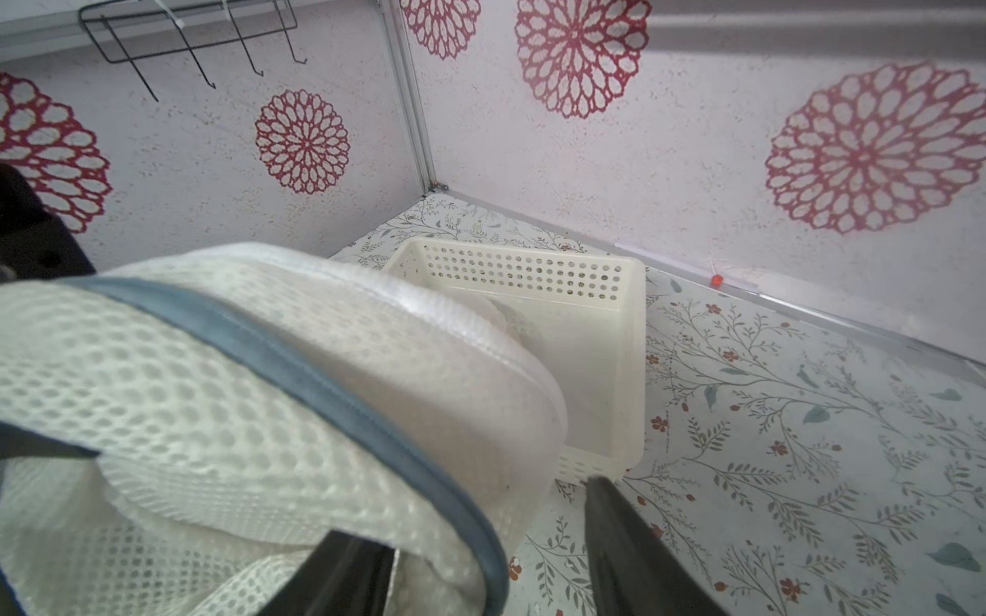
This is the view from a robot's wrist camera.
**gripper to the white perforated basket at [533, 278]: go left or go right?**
Going by the photo, right.

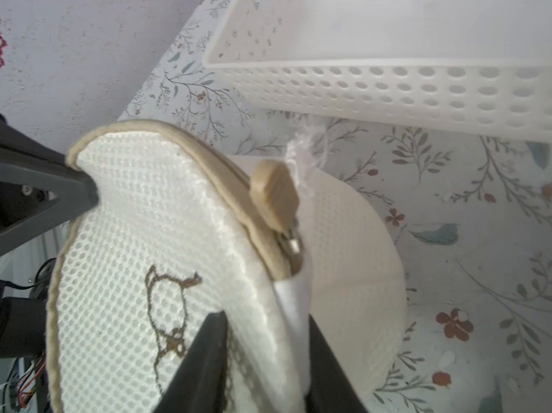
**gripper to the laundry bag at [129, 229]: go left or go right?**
Going by the photo, left.

